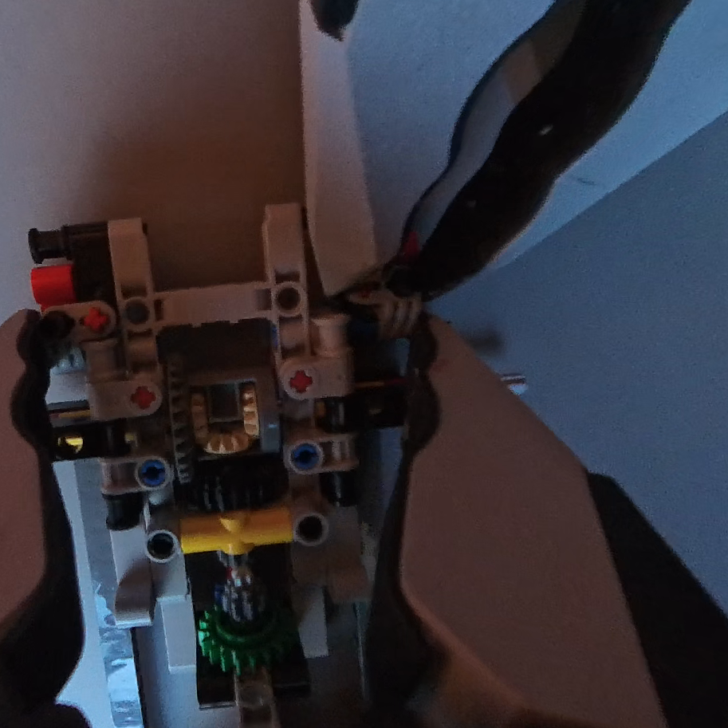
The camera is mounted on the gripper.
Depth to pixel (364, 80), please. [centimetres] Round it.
9
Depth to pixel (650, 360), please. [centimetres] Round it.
17
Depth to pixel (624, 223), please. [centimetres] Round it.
16
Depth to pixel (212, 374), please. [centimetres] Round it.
13
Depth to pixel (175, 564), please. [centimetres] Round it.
14
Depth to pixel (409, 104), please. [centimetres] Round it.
9
